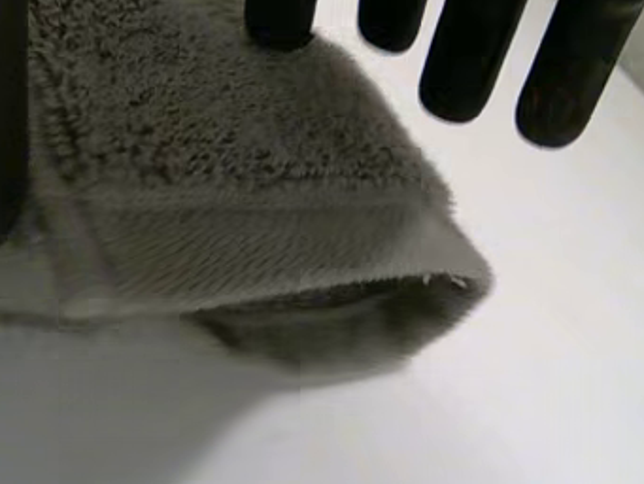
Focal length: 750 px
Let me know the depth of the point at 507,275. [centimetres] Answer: 27.6 centimetres
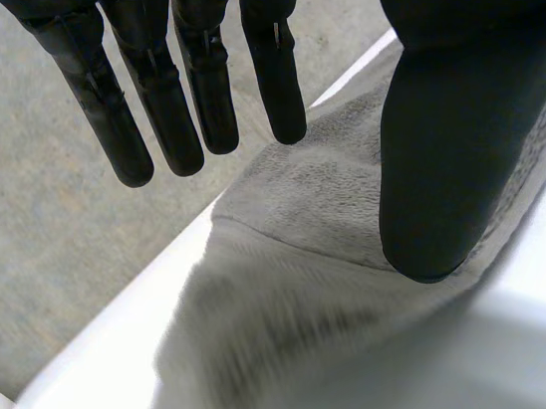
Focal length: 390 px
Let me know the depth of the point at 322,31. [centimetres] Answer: 74.9 centimetres
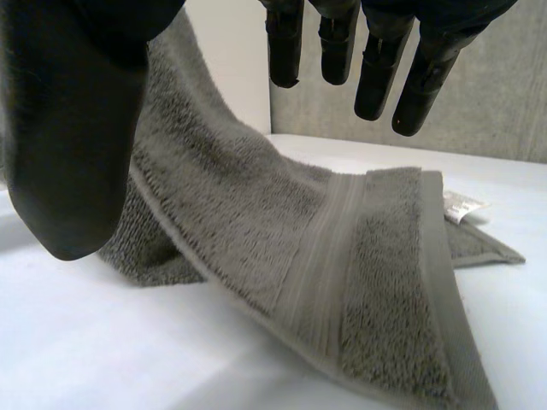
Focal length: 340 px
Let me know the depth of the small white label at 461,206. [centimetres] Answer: 34.0 centimetres
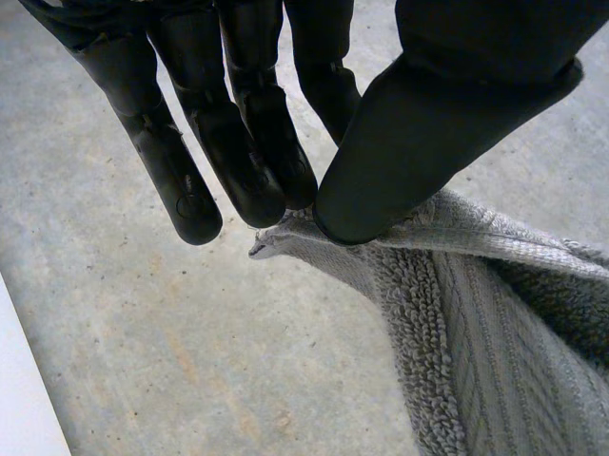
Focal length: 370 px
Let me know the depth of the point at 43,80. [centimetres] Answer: 86.5 centimetres
